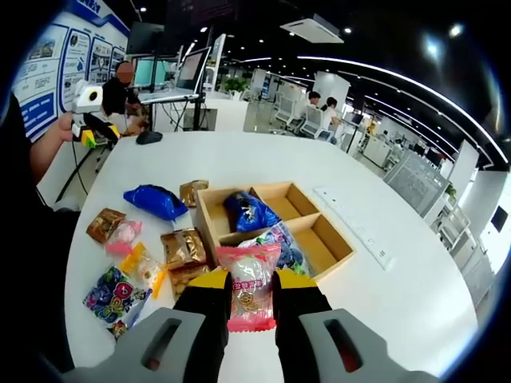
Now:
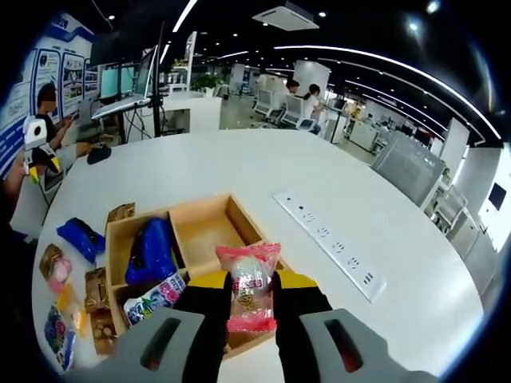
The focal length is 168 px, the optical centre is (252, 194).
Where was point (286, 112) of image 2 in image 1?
[305, 122]
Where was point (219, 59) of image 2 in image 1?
[242, 63]
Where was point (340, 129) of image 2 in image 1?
[355, 143]
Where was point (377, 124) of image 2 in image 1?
[390, 141]
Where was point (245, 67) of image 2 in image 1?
[266, 73]
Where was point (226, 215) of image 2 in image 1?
[286, 199]
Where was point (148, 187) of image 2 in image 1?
[213, 171]
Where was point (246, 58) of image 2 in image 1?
[268, 64]
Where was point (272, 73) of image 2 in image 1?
[292, 82]
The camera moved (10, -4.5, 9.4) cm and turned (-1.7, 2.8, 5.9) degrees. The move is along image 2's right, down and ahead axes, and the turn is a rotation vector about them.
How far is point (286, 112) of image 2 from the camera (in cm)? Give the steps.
Same point in image 1: (305, 122)
Lens distortion: too large to triangulate
Depth ~ 277.3 cm
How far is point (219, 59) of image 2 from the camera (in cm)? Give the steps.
Same point in image 1: (242, 63)
Lens distortion: too large to triangulate
Depth ~ 419.4 cm
